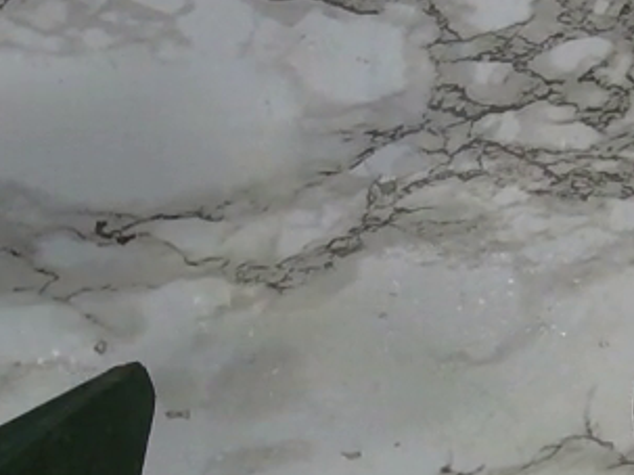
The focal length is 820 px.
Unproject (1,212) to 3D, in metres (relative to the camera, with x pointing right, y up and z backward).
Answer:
(-0.074, 0.006, -0.205)

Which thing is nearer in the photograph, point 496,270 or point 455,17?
point 455,17

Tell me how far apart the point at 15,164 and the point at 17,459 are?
11.2 centimetres

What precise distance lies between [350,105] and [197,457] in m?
0.106

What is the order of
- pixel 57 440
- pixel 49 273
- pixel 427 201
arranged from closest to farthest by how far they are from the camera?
1. pixel 57 440
2. pixel 49 273
3. pixel 427 201

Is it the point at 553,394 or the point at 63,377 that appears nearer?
the point at 63,377

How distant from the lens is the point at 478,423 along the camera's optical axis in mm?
256

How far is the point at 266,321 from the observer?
9.01 inches

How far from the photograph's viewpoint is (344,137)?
221mm

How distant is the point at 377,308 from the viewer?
236 millimetres

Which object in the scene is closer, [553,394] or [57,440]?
[57,440]

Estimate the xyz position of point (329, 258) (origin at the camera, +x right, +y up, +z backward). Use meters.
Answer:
(0.004, -0.006, -0.229)

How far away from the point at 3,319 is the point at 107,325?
0.079 feet

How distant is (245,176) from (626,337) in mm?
139

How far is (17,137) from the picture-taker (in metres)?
0.202

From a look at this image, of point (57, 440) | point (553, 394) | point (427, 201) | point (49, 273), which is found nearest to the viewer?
point (57, 440)

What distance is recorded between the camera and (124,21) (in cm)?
20.1

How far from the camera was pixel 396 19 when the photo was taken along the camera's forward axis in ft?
0.712

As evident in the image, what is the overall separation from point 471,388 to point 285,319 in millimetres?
66

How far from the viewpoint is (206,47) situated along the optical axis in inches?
8.15

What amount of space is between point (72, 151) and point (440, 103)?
0.095 metres

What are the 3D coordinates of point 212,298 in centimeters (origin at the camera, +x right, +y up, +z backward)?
(-2.7, -1.6, -22.3)

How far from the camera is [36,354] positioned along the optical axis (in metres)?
0.215
